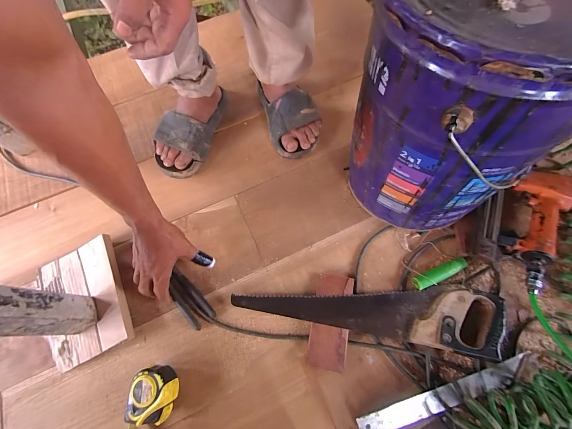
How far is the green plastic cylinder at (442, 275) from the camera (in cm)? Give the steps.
Edges: (413, 286), (466, 261)
Actual size: about 11.0 cm
Size in pixels = sqrt((466 - 413)^2 + (286 - 261)^2) = 59 px
Focal length: about 270 px
Depth = focal length * actual size / size in pixels = 270 * 11.0 / 59 = 50.3 cm
